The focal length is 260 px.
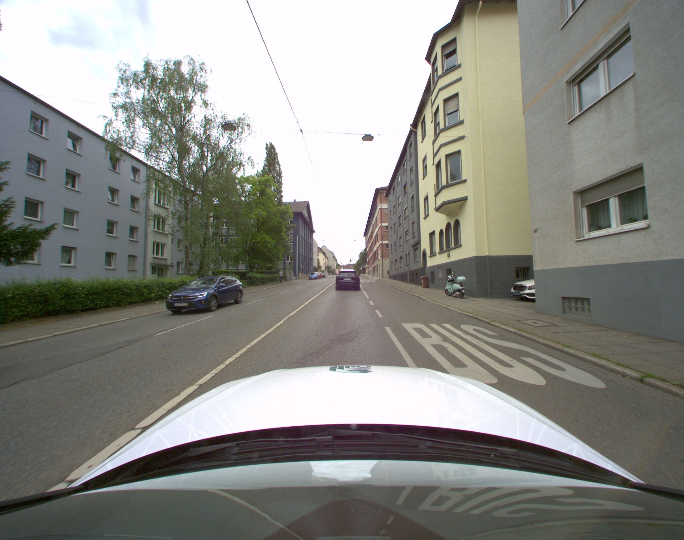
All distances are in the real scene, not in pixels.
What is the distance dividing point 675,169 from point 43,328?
16304 mm

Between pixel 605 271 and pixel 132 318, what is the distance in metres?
15.1

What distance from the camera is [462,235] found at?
14.4 metres

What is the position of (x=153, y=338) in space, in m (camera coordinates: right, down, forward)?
(-4.90, 1.74, 6.48)

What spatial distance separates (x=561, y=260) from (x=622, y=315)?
204 cm

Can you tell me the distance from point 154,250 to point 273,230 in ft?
44.5

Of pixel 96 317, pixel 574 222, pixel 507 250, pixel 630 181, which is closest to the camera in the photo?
pixel 630 181

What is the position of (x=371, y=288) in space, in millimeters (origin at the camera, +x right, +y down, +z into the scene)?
(2110, 1754, 22230)

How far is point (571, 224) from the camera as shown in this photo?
23.6 feet

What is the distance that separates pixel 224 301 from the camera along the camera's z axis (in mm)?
11887

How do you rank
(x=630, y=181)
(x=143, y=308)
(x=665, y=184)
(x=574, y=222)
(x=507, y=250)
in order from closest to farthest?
(x=665, y=184) < (x=630, y=181) < (x=574, y=222) < (x=143, y=308) < (x=507, y=250)

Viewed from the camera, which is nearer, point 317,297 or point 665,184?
point 665,184

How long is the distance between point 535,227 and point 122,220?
97.4 ft

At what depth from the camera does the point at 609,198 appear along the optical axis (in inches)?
248

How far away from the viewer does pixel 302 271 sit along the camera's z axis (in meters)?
56.0

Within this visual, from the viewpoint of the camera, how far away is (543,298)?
8277mm

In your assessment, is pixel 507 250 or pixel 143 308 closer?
pixel 143 308

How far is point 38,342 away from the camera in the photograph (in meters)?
6.62

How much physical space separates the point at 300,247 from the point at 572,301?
4931 centimetres

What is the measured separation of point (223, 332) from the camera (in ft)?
21.8

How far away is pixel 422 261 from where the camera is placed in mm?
22646

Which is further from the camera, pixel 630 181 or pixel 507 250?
pixel 507 250

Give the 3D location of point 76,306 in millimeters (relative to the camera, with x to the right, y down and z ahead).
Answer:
(-10384, 1428, 9831)
